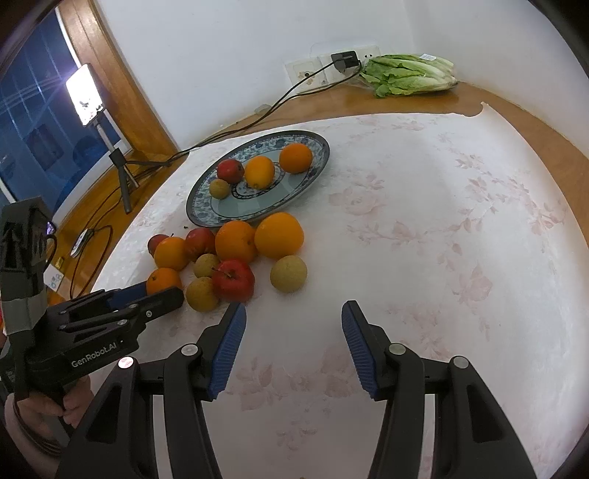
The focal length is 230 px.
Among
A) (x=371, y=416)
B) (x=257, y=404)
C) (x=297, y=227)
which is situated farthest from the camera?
(x=297, y=227)

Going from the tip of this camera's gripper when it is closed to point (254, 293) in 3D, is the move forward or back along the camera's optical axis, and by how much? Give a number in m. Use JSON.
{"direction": "forward", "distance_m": 0.033}

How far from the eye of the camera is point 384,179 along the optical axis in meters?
0.191

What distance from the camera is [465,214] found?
140 mm

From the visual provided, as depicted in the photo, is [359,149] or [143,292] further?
[359,149]

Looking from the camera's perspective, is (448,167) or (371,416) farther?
(448,167)

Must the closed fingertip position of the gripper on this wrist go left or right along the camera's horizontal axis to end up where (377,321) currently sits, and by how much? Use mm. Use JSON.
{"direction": "right", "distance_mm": 48}

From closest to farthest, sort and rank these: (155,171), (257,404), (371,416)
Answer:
(371,416)
(257,404)
(155,171)

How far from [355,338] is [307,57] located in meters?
0.594

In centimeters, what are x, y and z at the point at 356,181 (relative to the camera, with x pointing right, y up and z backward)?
(5.7, 6.2, -20.2)

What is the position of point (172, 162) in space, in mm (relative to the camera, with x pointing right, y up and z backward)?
(-305, 209, -476)

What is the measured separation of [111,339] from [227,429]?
0.290ft

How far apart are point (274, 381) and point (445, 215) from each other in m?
0.167

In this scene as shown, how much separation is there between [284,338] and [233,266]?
57 millimetres

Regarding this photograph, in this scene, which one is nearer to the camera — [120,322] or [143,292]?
[120,322]

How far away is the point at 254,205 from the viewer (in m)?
0.221

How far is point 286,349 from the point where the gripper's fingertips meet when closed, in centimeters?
2.7

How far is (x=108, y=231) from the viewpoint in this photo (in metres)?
0.394

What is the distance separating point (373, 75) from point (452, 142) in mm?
278

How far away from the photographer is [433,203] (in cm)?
15.7

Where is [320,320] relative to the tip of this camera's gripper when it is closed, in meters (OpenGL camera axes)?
(0.015, -0.009, -0.006)

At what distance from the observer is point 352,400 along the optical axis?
99 mm

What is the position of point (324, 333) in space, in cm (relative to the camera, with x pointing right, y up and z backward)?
(1.7, -5.2, -12.9)

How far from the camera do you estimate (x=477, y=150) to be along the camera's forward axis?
0.172 m

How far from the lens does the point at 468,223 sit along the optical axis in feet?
0.443

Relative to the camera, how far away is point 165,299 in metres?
0.152

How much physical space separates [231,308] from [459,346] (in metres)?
0.128
